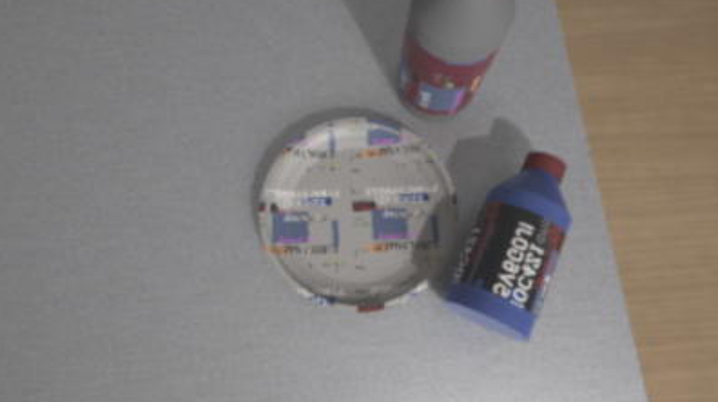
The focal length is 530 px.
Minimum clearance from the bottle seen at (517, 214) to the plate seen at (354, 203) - 0.3 inches
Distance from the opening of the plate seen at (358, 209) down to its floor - 0.5 inches
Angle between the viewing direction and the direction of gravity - 14 degrees
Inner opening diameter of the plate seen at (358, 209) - 5.6 inches
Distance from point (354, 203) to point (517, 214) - 4.9 inches
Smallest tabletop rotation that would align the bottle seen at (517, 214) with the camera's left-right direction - 65 degrees
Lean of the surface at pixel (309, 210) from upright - 90 degrees
